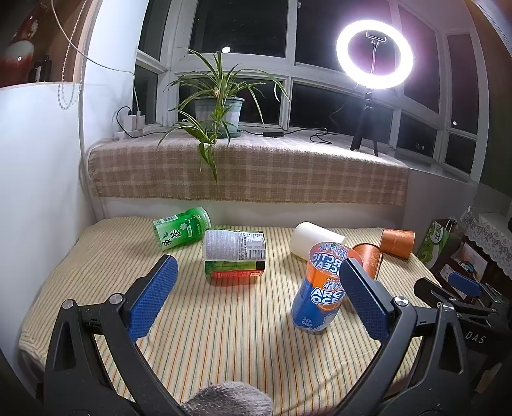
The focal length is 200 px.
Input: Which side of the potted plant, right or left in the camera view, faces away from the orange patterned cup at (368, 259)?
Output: left
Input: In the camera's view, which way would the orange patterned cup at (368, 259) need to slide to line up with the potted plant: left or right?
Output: left
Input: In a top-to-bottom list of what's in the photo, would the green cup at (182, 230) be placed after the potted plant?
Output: yes
